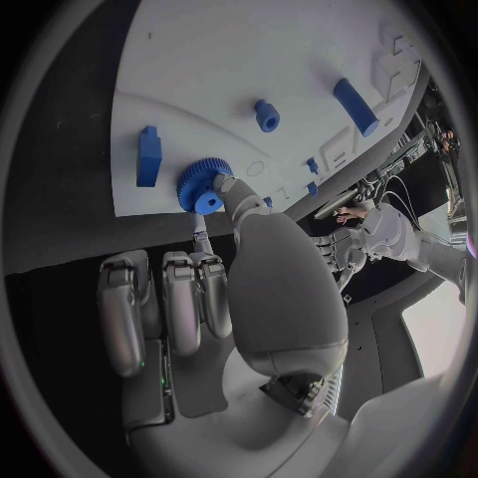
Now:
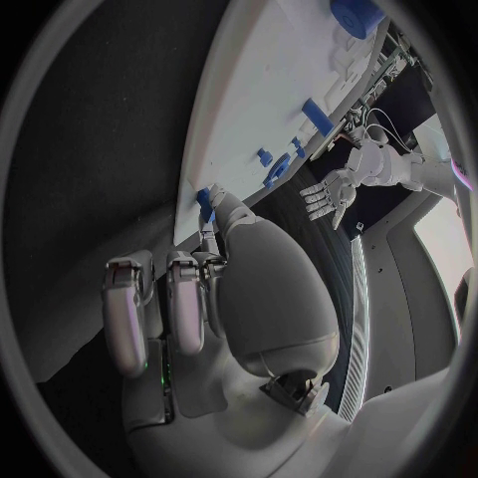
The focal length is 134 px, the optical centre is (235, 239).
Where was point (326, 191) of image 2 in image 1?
[332, 248]
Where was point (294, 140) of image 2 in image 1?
[310, 162]
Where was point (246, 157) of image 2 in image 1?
[232, 98]
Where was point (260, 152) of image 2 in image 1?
[259, 108]
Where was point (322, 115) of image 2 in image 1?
[362, 103]
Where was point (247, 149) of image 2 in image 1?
[235, 77]
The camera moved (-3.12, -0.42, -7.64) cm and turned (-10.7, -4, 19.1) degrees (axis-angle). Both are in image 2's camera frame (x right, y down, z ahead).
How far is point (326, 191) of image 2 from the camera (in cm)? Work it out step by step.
In image 1: (332, 248)
Lens distortion: too large to triangulate
Estimated depth ≈ 33.8 cm
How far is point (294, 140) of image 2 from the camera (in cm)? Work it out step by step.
In image 1: (310, 162)
Lens distortion: too large to triangulate
Estimated depth ≈ 22.0 cm
